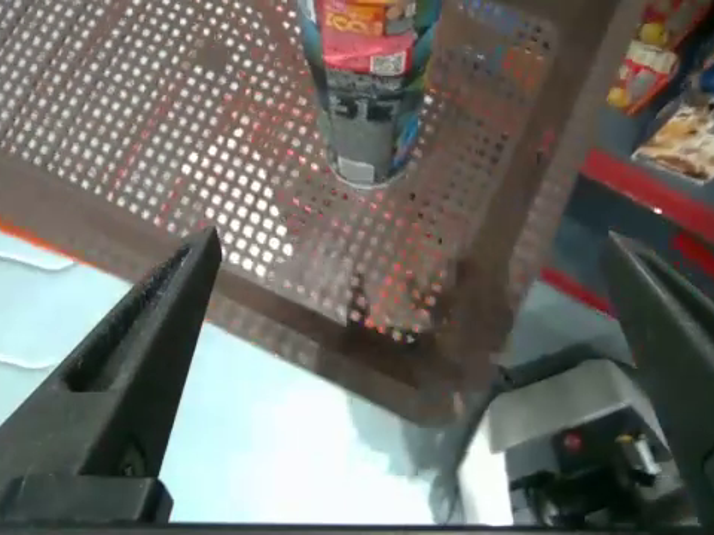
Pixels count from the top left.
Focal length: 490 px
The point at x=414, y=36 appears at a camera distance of 211 millimetres.
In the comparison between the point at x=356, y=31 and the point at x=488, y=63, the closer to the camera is the point at x=356, y=31.
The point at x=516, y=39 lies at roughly 384 millimetres from the camera.
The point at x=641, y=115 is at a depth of 694 millimetres.
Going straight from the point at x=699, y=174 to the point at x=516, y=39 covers 467 millimetres.
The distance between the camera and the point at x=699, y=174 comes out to 676 millimetres.
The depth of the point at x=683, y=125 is 610 millimetres.
